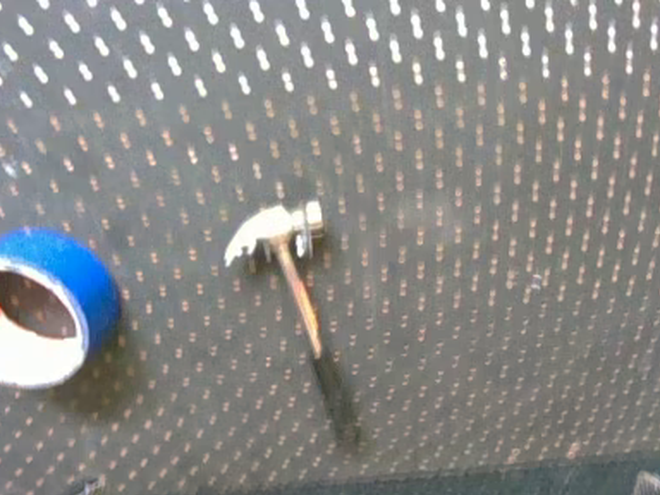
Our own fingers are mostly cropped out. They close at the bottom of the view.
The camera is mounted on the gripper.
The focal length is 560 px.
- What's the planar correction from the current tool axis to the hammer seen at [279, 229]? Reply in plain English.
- It's 6.5 centimetres to the left and 4.8 centimetres down in the gripper's frame.
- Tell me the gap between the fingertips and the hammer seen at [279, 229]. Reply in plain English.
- About 27.7 centimetres from the hammer seen at [279, 229].
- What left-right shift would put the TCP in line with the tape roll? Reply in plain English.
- Approximately 23.8 centimetres to the left.
